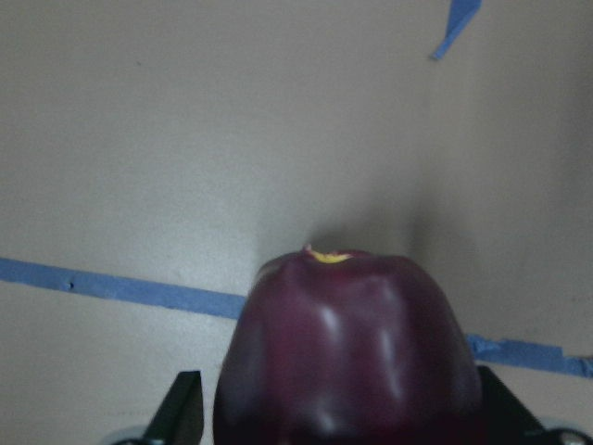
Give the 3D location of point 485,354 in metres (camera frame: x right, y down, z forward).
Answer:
(0.069, 0.048, 0.157)

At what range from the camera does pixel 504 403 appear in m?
0.119

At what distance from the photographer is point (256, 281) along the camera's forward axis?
15.3cm

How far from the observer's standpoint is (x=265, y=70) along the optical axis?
0.510 feet

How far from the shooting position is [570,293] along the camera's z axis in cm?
15.1

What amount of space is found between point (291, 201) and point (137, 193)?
0.199 ft

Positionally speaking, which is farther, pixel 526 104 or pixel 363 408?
pixel 526 104

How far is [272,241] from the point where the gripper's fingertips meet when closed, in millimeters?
55

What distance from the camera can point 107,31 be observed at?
0.531ft

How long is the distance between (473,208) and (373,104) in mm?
51

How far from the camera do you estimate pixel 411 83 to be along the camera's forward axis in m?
0.149

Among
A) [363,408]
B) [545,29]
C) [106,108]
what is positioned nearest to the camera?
[363,408]

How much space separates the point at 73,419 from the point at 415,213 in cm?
16.8

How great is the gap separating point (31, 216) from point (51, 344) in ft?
0.180

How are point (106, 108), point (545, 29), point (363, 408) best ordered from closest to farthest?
point (363, 408), point (545, 29), point (106, 108)

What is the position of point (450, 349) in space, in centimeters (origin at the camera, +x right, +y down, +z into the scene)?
(4.4, 3.7, 12.4)

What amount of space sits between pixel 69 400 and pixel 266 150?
0.137 meters

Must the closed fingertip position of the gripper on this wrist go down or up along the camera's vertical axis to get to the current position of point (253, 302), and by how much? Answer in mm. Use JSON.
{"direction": "up", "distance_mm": 32}

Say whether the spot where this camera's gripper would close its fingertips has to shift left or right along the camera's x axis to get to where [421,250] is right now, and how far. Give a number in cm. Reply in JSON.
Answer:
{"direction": "right", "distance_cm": 3.3}

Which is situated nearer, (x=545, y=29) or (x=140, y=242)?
(x=545, y=29)

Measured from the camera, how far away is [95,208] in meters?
0.172

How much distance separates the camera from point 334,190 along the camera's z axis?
15.8cm

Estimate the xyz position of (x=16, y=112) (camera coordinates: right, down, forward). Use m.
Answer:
(-0.113, -0.044, 0.171)

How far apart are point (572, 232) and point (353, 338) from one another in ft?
0.296

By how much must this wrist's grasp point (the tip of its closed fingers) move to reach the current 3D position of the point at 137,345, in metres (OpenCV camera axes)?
(-0.078, -0.007, 0.017)

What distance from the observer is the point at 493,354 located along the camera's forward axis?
15.7 cm
